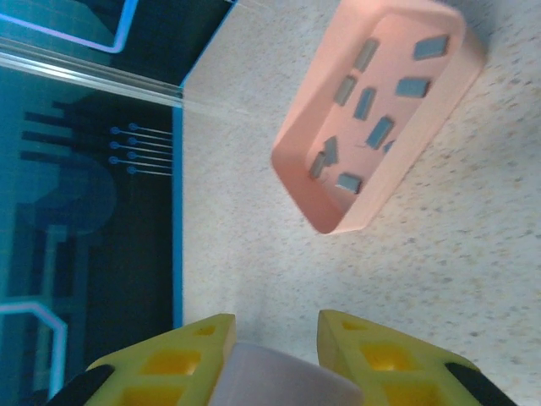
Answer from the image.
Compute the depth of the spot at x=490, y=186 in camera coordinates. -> Maybe 8.3 in.
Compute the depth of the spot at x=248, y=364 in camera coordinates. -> Maybe 2.4 in.
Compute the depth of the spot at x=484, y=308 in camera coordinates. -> Maybe 8.2 in.
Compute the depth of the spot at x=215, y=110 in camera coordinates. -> Maybe 23.8 in.
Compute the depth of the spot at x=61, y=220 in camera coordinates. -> Maybe 26.2 in.
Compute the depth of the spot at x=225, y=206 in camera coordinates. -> Maybe 21.1 in.
